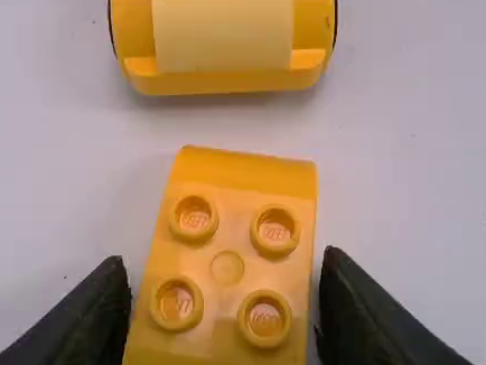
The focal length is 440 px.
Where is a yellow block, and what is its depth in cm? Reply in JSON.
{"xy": [223, 306], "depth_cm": 7.8}
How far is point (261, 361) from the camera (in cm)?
7.4
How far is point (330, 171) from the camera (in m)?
0.11
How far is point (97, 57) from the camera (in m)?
0.14
